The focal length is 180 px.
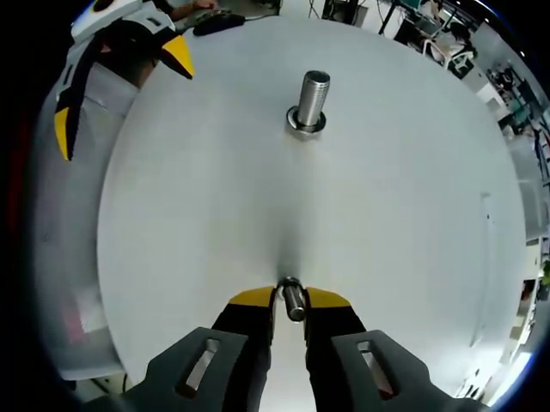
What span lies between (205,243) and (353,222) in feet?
0.406

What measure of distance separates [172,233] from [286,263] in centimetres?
10.1

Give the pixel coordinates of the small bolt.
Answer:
[292,300]

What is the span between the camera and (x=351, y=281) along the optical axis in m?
0.135

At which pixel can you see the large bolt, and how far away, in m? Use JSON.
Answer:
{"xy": [311, 103], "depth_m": 0.119}

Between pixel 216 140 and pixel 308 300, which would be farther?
pixel 216 140

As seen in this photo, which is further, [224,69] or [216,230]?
[224,69]

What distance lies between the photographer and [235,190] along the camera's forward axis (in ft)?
0.484

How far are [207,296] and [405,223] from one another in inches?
7.51

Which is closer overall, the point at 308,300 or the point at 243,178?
the point at 308,300

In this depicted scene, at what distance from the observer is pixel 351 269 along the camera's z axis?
0.137 metres

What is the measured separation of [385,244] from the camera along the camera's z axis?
143mm

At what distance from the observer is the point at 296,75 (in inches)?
7.13

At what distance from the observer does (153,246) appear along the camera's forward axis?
13.4 centimetres

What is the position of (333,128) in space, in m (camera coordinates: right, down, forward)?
(0.052, -0.081, 0.165)

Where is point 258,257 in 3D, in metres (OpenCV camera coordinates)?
(-0.018, 0.038, 0.137)

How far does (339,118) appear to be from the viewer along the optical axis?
16.8cm

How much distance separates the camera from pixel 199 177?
0.149m

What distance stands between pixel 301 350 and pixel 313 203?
0.129 meters
